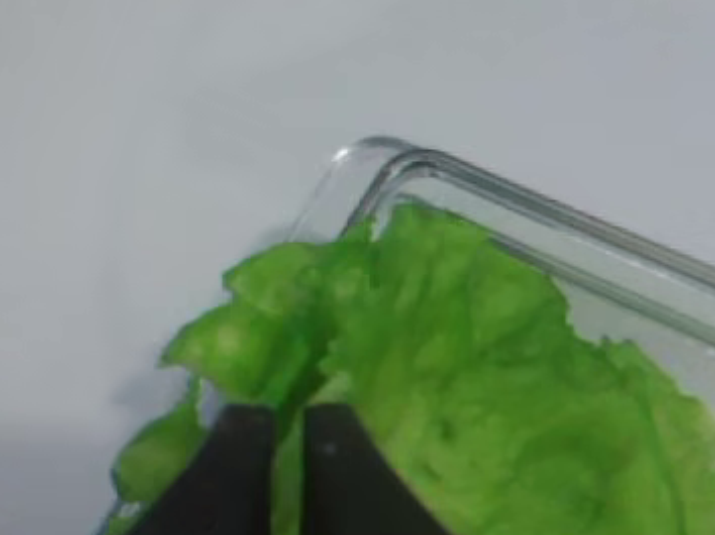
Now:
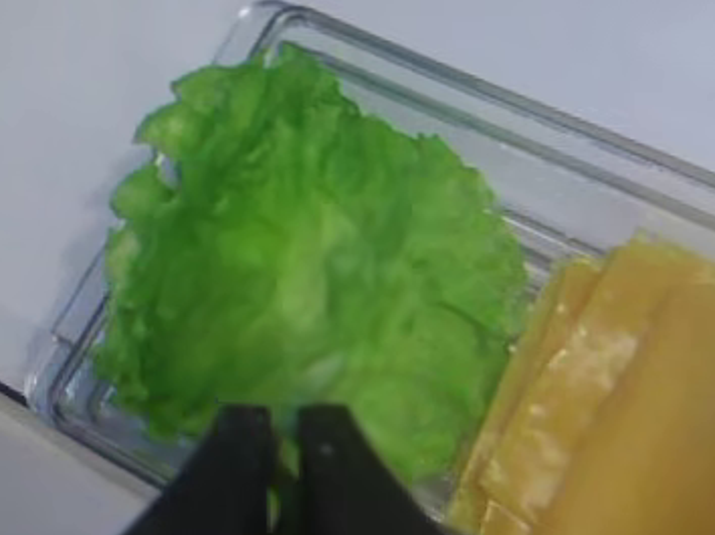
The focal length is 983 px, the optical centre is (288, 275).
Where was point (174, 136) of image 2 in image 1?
[226, 358]
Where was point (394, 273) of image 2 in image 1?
out of view
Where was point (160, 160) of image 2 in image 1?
[202, 397]
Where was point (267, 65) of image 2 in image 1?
[375, 237]
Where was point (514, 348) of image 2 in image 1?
out of view
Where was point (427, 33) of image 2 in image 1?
[590, 184]
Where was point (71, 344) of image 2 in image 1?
out of view
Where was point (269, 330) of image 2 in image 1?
out of view
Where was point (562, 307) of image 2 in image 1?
out of view
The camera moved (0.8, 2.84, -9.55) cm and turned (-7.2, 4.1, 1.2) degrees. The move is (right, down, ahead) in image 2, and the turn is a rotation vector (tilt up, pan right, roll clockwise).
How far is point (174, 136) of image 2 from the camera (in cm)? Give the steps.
In image 1: (226, 358)
Lens distortion: small
Without the rotation = (226, 358) rotated by (7.2, -4.1, -1.2) degrees = (156, 236)
Parallax in y = 236 - 136 = 100 px
Pixels from centre = 236 - 275 = -39 px
Depth = (focal length × move down - pixels from centre × move ahead) / parallax = (983 × 2.84 - (-39) × (-9.55)) / 100 = (2791.72 - 372.45) / 100 = 2419.27 / 100 = 24.2 cm
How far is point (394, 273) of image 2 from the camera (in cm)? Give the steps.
In image 1: out of view, so can't triangulate
Depth by eye ≈ 28.1 cm
